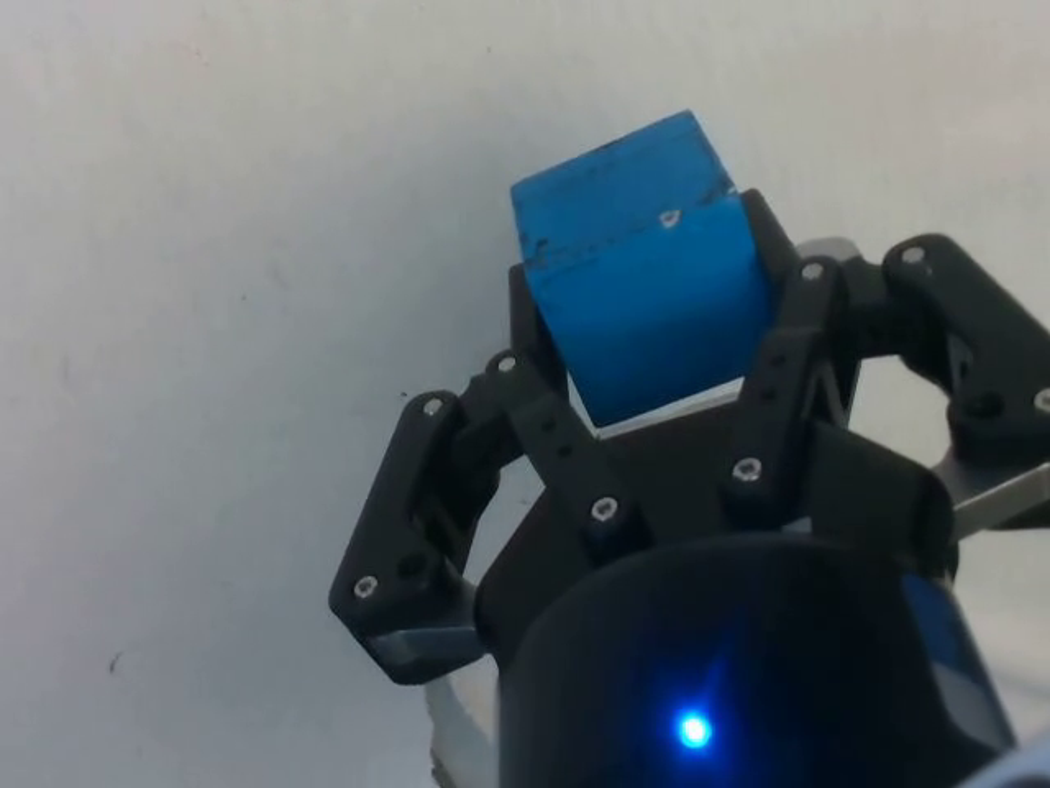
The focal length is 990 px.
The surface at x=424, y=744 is 0.0 cm above the table.
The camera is 37.2 cm above the table.
